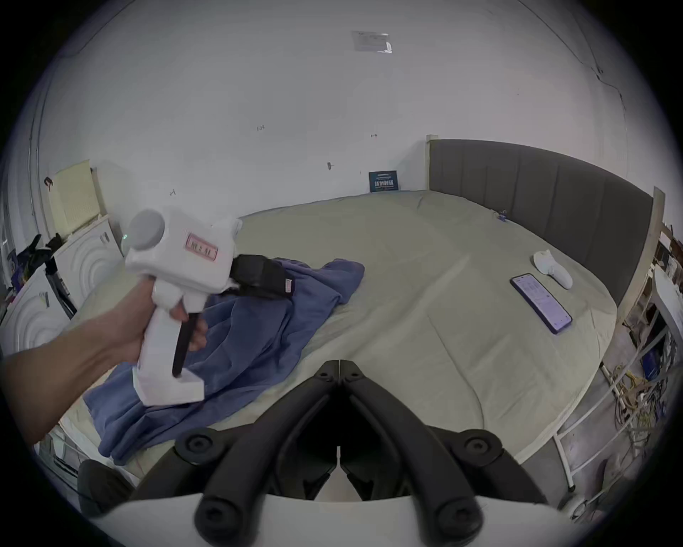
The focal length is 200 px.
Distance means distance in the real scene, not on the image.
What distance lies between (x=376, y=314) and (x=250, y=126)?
1.126m

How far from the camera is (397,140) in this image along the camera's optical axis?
3.231 ft

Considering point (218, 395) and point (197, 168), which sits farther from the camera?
point (197, 168)

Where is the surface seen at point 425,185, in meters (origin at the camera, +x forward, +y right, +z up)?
(1.130, 0.533, 0.557)

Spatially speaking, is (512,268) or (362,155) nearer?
(512,268)

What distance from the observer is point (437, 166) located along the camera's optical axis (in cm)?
93.5

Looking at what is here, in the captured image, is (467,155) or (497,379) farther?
(467,155)

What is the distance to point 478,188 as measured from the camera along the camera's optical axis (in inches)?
26.28

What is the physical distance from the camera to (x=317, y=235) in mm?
618

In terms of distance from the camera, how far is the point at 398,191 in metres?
1.048

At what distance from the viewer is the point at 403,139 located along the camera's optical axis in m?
0.985

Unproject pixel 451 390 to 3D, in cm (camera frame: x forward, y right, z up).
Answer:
(20.2, 13.8, -14.5)

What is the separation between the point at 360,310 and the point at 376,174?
3.297ft

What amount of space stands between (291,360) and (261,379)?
0.165 feet

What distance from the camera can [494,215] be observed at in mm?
572

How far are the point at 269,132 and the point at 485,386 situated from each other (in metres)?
1.256

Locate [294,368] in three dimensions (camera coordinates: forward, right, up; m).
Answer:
(0.252, -0.065, -0.129)

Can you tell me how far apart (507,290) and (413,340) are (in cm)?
24.7

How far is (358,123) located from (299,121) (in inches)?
12.53

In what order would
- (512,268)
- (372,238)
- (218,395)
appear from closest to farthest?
(218,395) → (512,268) → (372,238)

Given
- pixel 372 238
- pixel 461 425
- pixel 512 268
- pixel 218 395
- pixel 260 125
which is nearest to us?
pixel 461 425

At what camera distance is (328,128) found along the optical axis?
0.905 m

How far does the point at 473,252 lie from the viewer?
0.438 m
